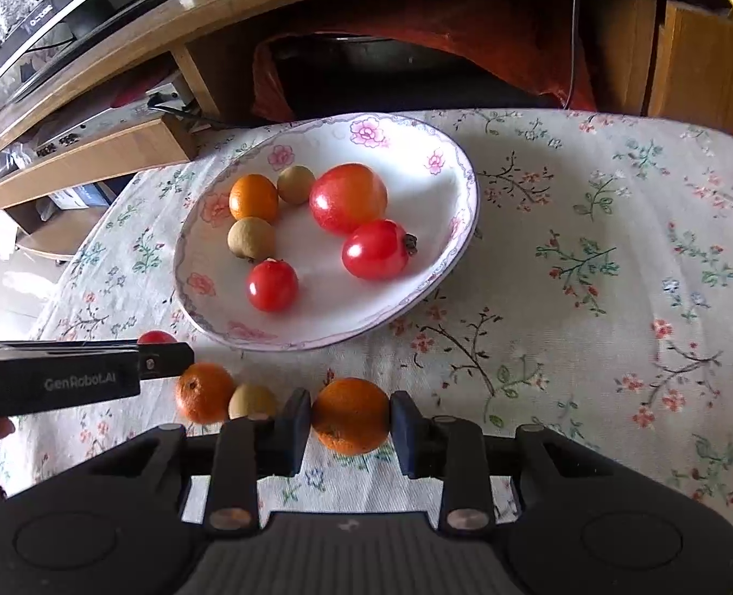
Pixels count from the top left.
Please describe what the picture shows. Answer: The picture shows a black gripper with an orange fruit between its jaws, near a floral-rimmed white dish of assorted small fruits on a patterned tablecloth.
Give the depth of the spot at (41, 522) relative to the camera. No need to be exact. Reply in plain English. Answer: The spot at (41, 522) has a depth from the camera of 41 millimetres.
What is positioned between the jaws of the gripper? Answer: A round orange fruit
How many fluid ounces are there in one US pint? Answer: 16 US fluid ounces
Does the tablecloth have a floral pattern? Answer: Yes, the tablecloth has a floral pattern.
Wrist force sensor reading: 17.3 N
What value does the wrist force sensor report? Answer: The wrist force sensor reports 17.3 N.
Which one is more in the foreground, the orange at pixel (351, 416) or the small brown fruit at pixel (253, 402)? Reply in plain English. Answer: Of the orange at pixel (351, 416) and the small brown fruit at pixel (253, 402), nearest the camera position is the orange.
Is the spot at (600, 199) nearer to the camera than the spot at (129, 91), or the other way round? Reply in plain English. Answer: Of the spot at (129, 91) and the spot at (600, 199), the lower depth value goes to the spot at (600, 199).
